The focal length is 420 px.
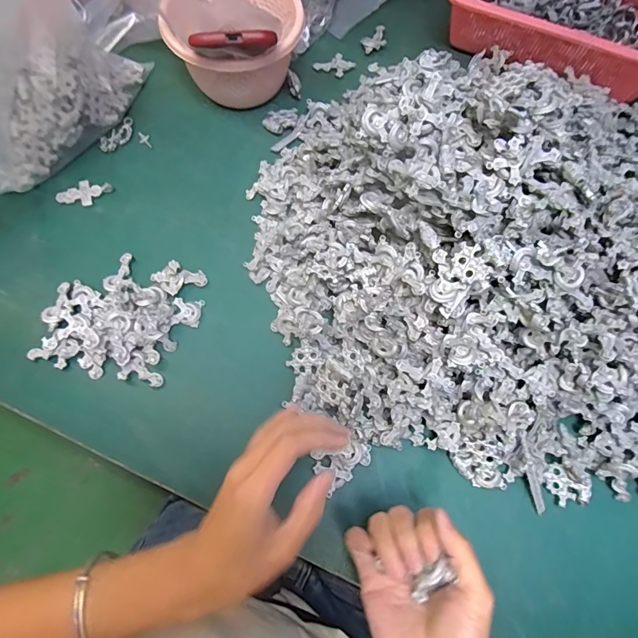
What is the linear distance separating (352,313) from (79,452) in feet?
3.011

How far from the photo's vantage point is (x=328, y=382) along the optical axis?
0.378m

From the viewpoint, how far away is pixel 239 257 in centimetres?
44.3

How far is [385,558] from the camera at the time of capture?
11.20 inches

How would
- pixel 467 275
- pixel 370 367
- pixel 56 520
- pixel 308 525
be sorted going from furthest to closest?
1. pixel 56 520
2. pixel 370 367
3. pixel 467 275
4. pixel 308 525

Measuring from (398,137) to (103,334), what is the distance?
309 millimetres

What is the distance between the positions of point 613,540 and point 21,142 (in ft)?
2.260

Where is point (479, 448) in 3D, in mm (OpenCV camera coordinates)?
(142, 114, 372)

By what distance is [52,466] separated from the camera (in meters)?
1.007

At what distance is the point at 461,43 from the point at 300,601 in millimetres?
696

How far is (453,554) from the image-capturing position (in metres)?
0.270

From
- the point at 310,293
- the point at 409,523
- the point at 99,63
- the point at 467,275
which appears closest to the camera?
the point at 409,523

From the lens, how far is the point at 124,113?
1.626ft

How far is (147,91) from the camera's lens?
0.513 m

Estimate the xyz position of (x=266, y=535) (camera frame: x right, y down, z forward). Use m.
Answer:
(-0.031, 0.129, 0.250)

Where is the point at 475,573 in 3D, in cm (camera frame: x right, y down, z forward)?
(9.8, 15.9, 26.2)

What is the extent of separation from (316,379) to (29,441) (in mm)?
974

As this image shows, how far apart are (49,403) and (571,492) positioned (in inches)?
18.92

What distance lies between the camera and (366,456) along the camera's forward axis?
0.373 meters

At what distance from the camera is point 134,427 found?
389 millimetres

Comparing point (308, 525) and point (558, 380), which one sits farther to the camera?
point (558, 380)

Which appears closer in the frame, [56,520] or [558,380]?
[558,380]

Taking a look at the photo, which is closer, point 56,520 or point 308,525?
point 308,525
